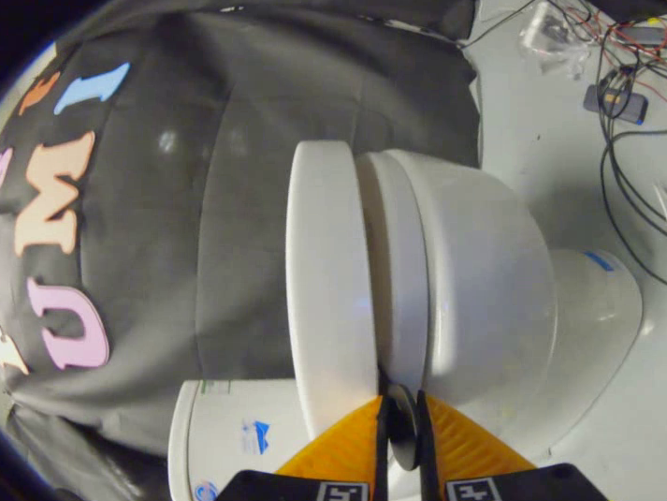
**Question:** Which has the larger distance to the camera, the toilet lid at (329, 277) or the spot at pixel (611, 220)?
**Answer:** The spot at pixel (611, 220).

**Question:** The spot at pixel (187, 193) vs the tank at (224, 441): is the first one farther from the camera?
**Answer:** Yes.

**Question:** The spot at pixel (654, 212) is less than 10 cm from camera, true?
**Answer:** No.

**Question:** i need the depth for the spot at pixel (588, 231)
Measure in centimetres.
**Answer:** ~36.4 cm.

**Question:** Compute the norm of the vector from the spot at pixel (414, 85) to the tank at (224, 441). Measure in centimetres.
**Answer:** ~99.9 cm.

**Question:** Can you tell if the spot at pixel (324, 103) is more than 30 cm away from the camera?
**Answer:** Yes.

